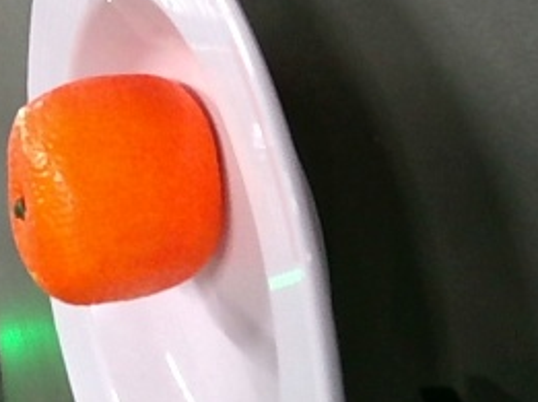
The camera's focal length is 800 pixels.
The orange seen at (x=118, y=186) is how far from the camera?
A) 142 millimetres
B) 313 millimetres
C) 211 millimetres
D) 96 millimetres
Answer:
C)
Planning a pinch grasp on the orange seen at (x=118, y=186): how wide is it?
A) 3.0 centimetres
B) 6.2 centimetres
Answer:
B)
